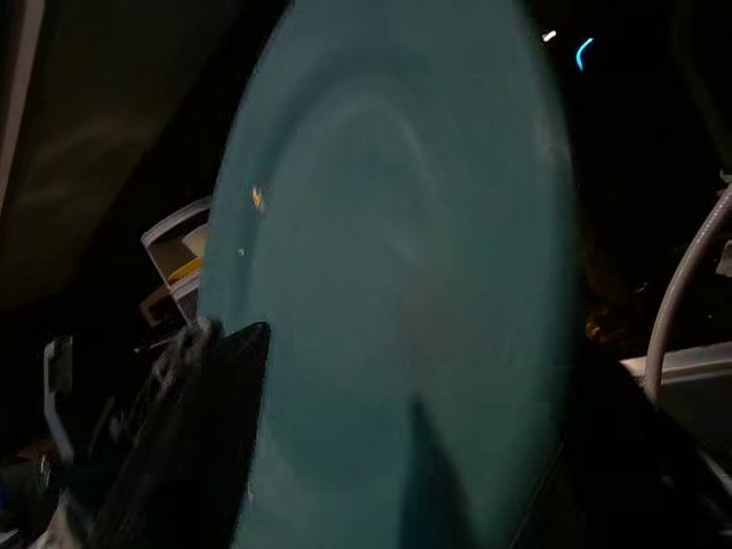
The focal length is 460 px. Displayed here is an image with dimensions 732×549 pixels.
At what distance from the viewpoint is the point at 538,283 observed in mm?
70

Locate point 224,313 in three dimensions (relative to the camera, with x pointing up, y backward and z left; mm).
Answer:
(-26, -232, 72)

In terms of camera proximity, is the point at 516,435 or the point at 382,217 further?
the point at 382,217

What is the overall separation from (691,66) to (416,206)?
1.344ft

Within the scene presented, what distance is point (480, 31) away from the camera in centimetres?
8.5

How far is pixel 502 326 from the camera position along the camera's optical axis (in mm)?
76

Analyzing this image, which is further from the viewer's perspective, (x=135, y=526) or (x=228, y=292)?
(x=228, y=292)

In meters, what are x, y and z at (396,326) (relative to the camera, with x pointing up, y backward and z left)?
(-0.018, -0.131, -0.008)

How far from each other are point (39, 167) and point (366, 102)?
2.902ft

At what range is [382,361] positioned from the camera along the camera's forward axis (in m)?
0.13

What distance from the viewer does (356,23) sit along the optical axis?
0.14 metres

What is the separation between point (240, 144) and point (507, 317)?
6.90 inches

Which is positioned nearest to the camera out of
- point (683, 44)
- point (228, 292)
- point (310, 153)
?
point (310, 153)

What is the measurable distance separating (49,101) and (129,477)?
0.77m

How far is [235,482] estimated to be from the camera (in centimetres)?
8.1

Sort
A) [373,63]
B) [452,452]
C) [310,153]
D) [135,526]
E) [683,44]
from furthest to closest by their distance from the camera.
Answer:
[683,44] > [310,153] > [373,63] > [452,452] > [135,526]

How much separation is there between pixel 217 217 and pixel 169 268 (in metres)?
0.63

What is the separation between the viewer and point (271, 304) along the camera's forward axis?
0.662ft

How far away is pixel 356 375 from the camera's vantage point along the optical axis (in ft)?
0.47

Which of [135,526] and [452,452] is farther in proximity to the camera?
[452,452]

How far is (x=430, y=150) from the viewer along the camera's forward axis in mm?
118

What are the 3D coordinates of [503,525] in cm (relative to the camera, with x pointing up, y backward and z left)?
(-4.1, -7.1, -2.1)

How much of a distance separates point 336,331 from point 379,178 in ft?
0.18
